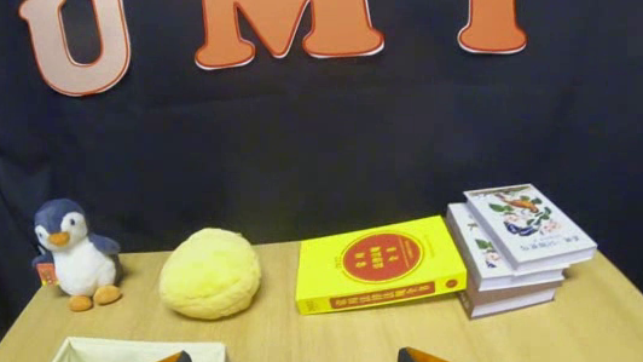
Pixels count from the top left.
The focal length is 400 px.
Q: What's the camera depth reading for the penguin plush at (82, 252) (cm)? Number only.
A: 64.4
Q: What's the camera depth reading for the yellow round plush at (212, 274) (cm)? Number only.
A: 55.9
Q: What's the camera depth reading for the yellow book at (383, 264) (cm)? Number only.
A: 60.1
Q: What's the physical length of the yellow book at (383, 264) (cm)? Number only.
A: 25.9
